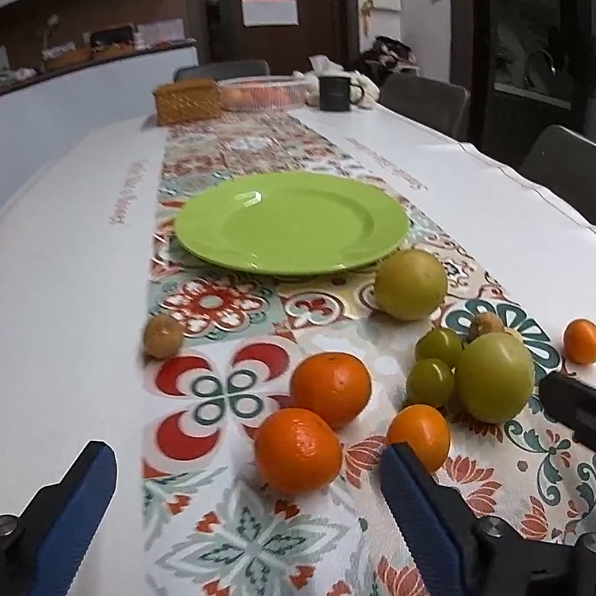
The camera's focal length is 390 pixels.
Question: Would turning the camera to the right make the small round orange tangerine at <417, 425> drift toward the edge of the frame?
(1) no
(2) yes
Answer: (1) no

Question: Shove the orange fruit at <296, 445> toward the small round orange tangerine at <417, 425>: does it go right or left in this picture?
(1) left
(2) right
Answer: (2) right

